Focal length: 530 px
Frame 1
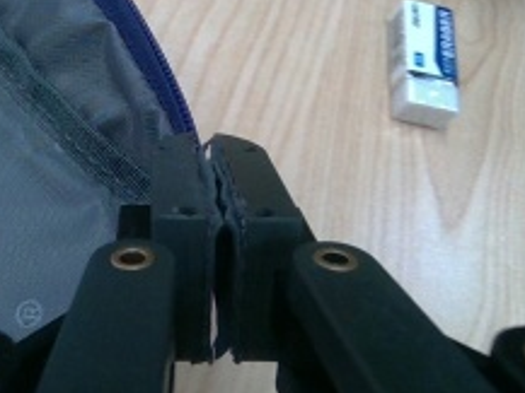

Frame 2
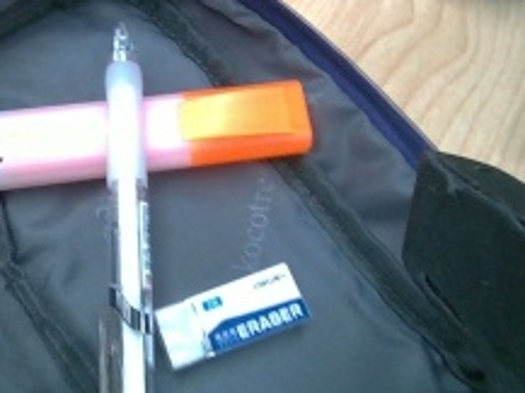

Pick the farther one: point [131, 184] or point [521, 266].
point [131, 184]
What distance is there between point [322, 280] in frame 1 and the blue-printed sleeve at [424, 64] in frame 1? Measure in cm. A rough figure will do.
12 cm
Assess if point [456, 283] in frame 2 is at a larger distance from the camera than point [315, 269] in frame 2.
nope
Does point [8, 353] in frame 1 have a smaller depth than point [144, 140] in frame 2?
yep
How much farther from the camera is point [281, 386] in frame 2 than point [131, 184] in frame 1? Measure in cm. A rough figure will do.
2 cm
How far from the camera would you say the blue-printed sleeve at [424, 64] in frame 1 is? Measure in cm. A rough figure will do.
18 cm
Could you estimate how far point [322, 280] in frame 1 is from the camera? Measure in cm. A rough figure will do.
7 cm
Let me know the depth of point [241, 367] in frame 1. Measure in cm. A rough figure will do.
13 cm
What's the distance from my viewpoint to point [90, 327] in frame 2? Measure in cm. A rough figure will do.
15 cm
